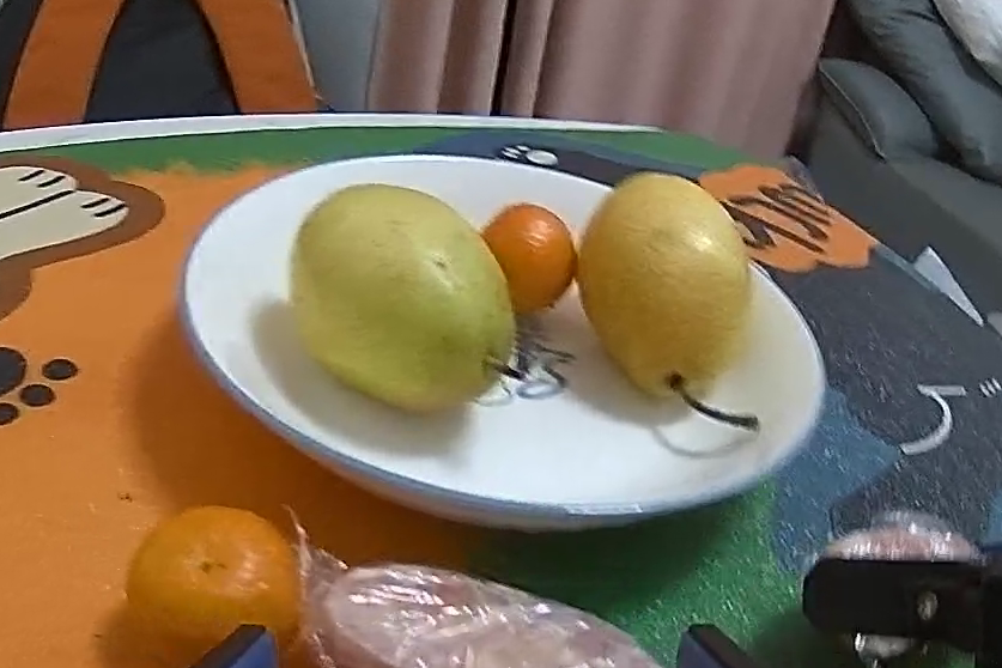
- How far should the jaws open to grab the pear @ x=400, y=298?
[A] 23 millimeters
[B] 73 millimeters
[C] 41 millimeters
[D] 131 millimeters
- B
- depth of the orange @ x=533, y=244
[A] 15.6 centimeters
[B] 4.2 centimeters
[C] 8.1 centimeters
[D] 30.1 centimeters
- D
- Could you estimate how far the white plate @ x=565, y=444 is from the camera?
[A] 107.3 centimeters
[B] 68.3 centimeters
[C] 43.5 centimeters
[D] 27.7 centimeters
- D
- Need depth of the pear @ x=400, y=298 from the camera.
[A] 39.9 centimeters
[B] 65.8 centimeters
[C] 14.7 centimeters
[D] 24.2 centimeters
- D
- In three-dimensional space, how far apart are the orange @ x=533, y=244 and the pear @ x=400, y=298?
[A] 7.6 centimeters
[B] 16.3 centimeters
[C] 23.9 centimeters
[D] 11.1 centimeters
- A
